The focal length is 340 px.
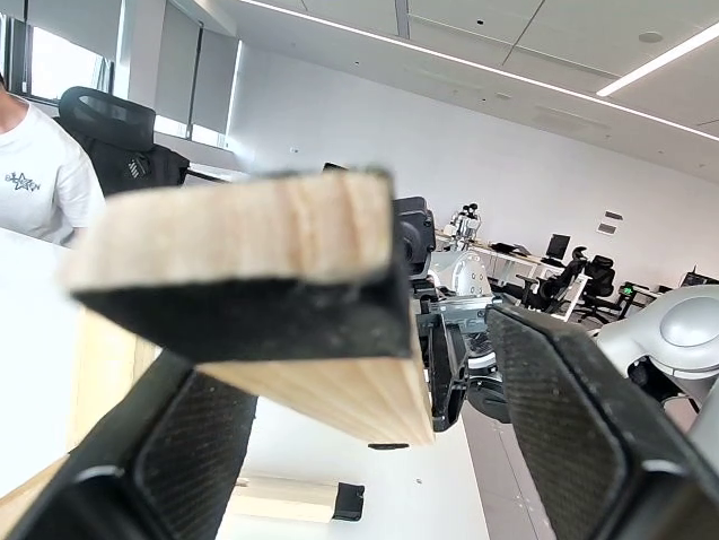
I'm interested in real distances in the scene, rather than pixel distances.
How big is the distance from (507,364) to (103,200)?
4.070ft

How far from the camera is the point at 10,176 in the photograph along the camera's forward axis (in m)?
0.890

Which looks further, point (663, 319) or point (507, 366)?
point (663, 319)

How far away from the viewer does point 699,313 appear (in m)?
0.248

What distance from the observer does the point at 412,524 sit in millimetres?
342

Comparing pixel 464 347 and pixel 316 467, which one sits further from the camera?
pixel 316 467

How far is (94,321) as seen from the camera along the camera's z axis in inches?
7.34

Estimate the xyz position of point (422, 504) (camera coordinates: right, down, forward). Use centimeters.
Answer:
(7.1, 26.4, 36.9)

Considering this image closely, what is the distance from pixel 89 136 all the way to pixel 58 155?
260 mm

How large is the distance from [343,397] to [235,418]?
0.024 metres

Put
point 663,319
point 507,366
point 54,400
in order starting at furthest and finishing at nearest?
point 54,400, point 663,319, point 507,366

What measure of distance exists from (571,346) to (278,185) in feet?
0.202

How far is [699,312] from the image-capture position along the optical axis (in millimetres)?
248

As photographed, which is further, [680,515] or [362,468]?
[362,468]

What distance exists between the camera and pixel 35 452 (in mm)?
315

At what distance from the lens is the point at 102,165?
1.141m

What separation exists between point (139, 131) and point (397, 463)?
1.317 meters

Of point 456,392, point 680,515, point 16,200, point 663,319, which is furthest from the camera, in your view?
point 16,200

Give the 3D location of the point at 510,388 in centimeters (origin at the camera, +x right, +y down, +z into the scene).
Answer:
(3.8, 3.0, 8.4)

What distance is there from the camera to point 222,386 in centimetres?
6.8

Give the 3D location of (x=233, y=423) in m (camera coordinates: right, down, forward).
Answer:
(-0.027, 0.033, 0.072)

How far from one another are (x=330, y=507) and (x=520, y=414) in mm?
317

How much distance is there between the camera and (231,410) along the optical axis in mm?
71
